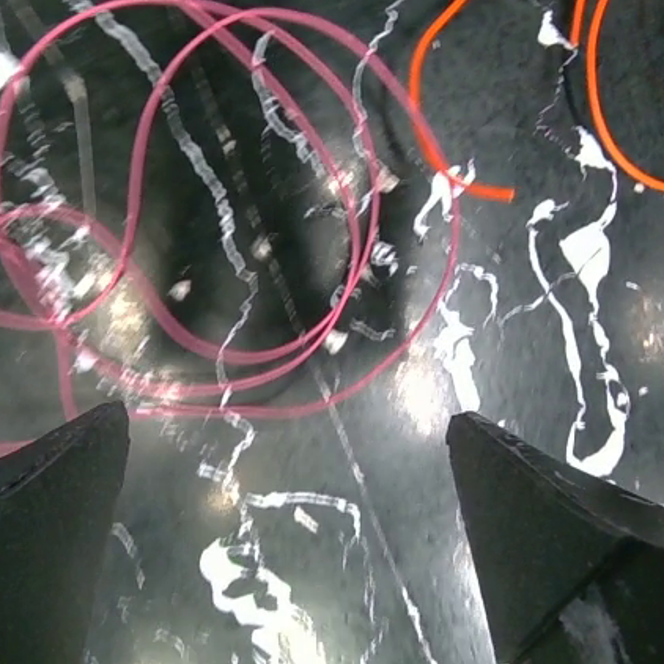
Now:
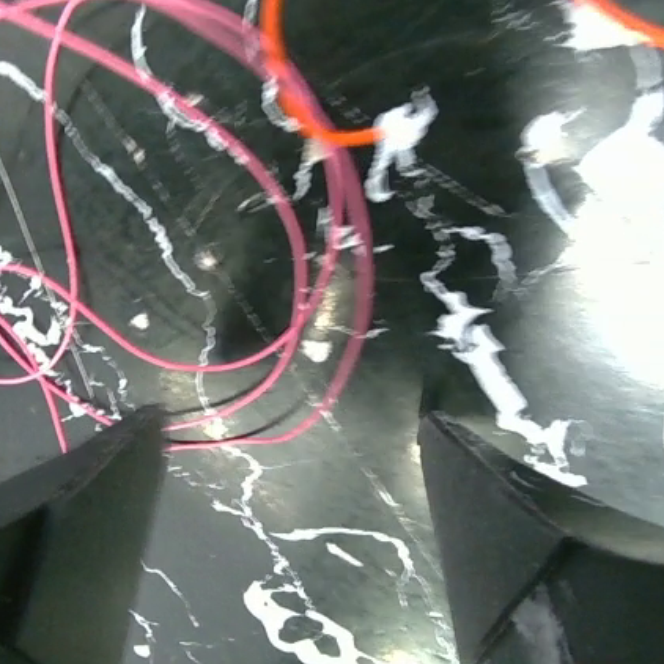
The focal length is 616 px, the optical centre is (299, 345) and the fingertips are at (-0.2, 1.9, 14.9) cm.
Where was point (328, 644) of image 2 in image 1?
[267, 601]
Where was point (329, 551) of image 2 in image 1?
[293, 516]
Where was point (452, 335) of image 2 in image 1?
[443, 347]
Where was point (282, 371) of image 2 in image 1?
[303, 355]
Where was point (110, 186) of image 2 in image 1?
[190, 165]
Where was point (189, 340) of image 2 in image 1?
[223, 313]
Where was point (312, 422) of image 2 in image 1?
[314, 400]
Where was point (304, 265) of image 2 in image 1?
[348, 270]
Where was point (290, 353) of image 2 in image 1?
[312, 340]
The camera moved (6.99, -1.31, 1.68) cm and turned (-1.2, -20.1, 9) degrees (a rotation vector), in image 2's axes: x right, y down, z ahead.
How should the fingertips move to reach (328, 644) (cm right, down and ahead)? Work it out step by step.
In image 1: (267, 601)
Lens distortion: small
Corrected for the turn = (267, 601) rotated by (1.2, 20.1, -9) degrees = (530, 584)
Shift in x = 530 − 328 = 202 px
Pixels from centre = 530 − 299 = 231 px
Depth = (focal length × move right − pixels from centre × move ahead) ÷ shift = (616 × 6.99 − 231 × 1.68) ÷ 202 = (4305.84 − 388.08) ÷ 202 = 3917.76 ÷ 202 = 19.4 cm
Right of the camera = (x − centre x) × depth ÷ focal length = (328 − 299) × 19.4 ÷ 616 = 0.9 cm
Down from the camera = (y − centre y) × depth ÷ focal length = (644 − 345) × 19.4 ÷ 616 = 9.4 cm
Offset = (right, down, depth) − fingertips = (0.9, 9.4, 19.4) − (-0.2, 1.9, 14.9) = (1.1, 7.5, 4.5) cm
Between the fingers? no
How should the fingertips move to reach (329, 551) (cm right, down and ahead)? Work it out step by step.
In image 1: (293, 516)
Lens distortion: small
Corrected for the turn = (293, 516) rotated by (1.2, 20.1, -9) degrees = (545, 494)
Shift in x = 545 − 329 = 216 px
Pixels from centre = 545 − 299 = 246 px
Depth = (focal length × move right − pixels from centre × move ahead) ÷ shift = (616 × 6.99 − 246 × 1.68) ÷ 216 = (4305.84 − 413.28) ÷ 216 = 3892.56 ÷ 216 = 18.0 cm
Right of the camera = (x − centre x) × depth ÷ focal length = (329 − 299) × 18.0 ÷ 616 = 0.9 cm
Down from the camera = (y − centre y) × depth ÷ focal length = (551 − 345) × 18.0 ÷ 616 = 6.0 cm
Offset = (right, down, depth) − fingertips = (0.9, 6.0, 18.0) − (-0.2, 1.9, 14.9) = (1.1, 4.1, 3.1) cm
Between the fingers? no
